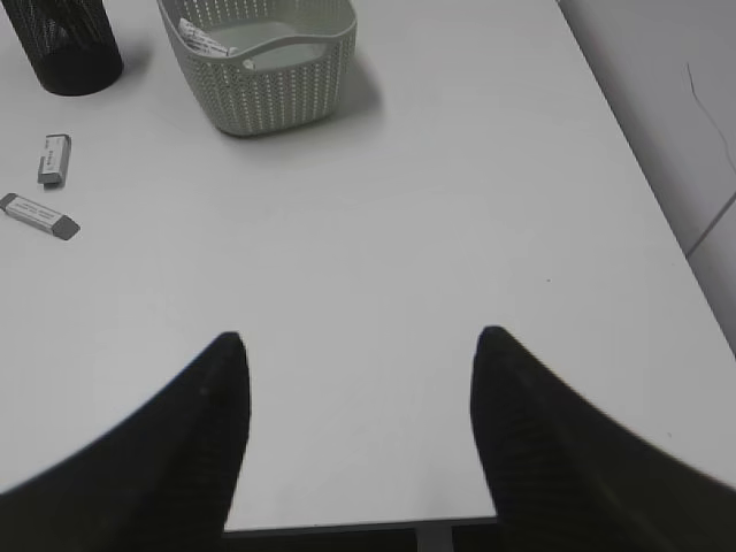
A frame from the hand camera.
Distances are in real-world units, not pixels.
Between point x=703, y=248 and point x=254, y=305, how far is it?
340 mm
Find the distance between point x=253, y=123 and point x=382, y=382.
250 mm
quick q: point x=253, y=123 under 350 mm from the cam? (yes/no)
no
